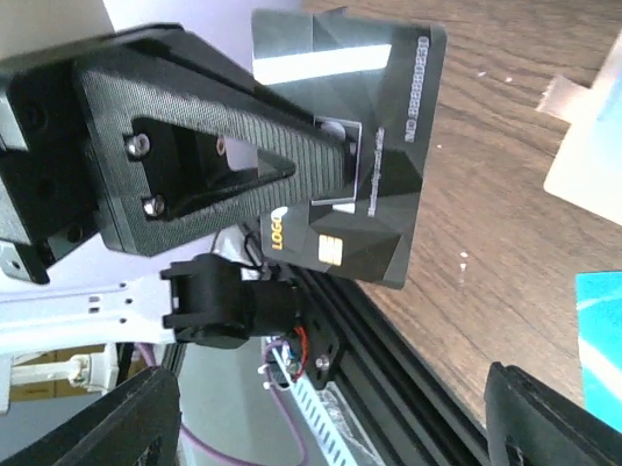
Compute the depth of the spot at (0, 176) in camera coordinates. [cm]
12
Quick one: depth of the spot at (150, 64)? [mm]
132
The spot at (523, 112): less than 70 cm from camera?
yep
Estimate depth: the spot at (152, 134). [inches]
6
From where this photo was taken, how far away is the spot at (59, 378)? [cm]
130
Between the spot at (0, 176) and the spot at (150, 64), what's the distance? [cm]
5
